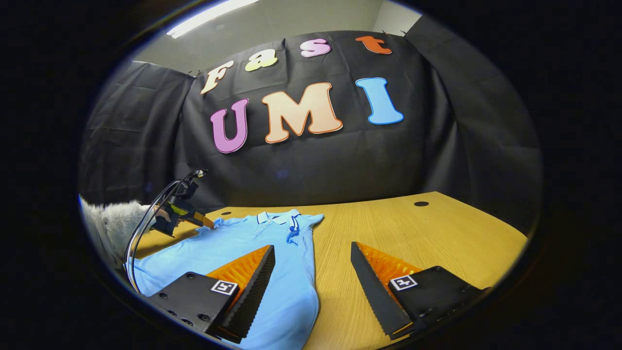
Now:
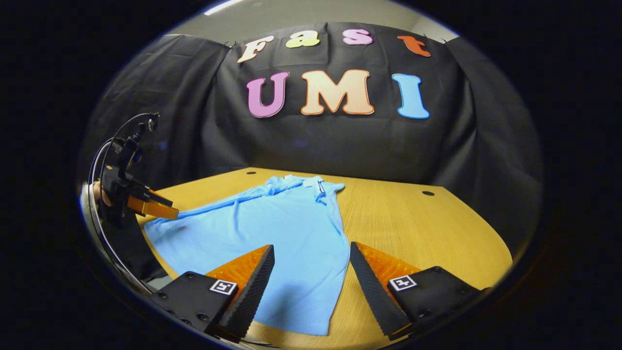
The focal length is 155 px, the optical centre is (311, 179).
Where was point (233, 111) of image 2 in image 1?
[201, 149]
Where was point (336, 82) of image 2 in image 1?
[298, 102]
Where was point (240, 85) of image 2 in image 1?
[205, 119]
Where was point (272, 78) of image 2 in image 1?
[233, 107]
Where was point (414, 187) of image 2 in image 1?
[404, 200]
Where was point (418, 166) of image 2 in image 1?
[404, 176]
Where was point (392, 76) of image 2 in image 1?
[356, 82]
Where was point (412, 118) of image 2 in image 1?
[386, 124]
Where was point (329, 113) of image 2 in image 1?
[295, 138]
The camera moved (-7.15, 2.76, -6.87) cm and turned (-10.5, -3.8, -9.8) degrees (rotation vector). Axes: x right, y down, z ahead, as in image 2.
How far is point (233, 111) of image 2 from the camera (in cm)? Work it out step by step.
Match in image 1: (201, 149)
Lens distortion: too large to triangulate
Depth ≈ 81.7 cm
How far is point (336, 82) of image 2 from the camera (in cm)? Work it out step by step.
Match in image 1: (298, 102)
Lens distortion: too large to triangulate
Depth ≈ 63.1 cm
